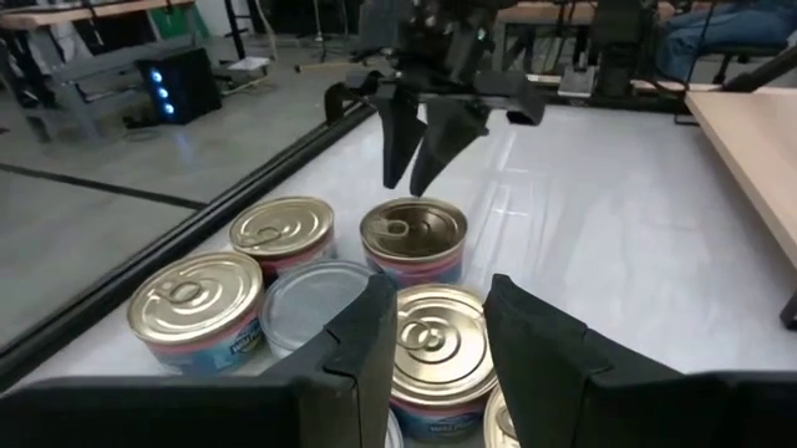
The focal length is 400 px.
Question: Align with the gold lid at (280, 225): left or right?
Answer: Left.

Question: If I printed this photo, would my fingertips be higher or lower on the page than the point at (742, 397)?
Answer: Higher.

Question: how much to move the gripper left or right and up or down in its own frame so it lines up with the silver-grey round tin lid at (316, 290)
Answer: 71 mm to the left; 83 mm down.

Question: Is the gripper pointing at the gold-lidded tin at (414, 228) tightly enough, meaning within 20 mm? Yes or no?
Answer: No.

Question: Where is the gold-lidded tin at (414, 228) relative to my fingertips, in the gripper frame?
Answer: 2 mm to the left; 55 mm down; 206 mm forward.

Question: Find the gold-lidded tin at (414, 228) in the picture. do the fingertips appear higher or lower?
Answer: Lower.

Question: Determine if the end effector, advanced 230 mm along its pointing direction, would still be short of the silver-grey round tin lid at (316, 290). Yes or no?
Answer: No.

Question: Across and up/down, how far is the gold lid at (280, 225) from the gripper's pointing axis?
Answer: 113 mm to the left; 59 mm down.

